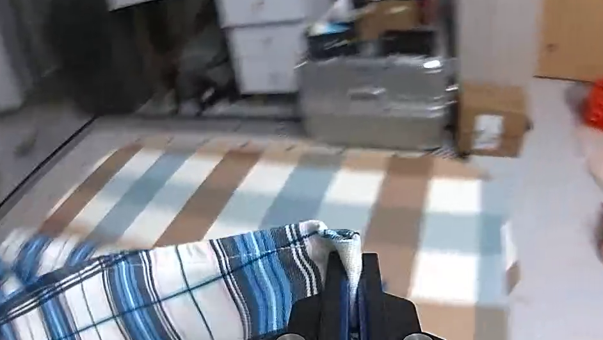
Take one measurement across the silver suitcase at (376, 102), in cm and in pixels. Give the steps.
Physical size: about 47.9 cm
Edges: (297, 99), (449, 105)
Size in the image = sqrt((449 - 297)^2 + (105 - 99)^2) = 152 px
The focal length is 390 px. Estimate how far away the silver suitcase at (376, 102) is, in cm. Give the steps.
Distance from the camera = focal length * physical size / size in the image = 390 * 47.9 / 152 = 122.9 cm
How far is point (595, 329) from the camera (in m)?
0.691
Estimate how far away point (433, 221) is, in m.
0.422
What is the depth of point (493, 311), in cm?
31.6
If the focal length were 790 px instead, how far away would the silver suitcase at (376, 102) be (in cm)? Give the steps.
Distance from the camera = focal length * physical size / size in the image = 790 * 47.9 / 152 = 249.0 cm
